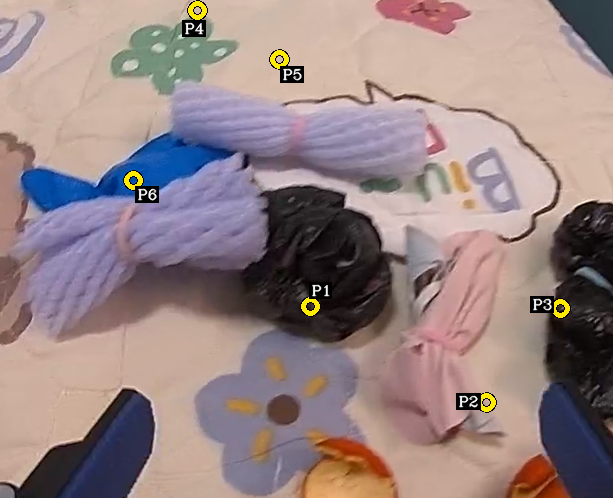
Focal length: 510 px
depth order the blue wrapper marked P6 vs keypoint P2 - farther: blue wrapper marked P6
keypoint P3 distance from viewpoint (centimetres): 22.4
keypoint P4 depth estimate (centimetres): 39.1
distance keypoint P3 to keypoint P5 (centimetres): 26.1
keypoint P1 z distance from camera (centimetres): 22.0
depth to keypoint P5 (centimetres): 35.8
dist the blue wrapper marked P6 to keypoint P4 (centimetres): 21.1
